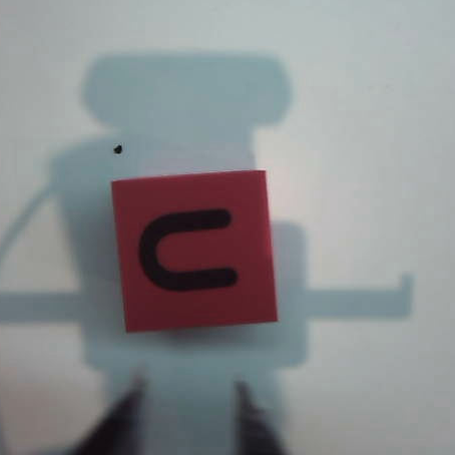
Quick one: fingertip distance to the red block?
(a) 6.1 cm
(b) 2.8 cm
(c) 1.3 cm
a
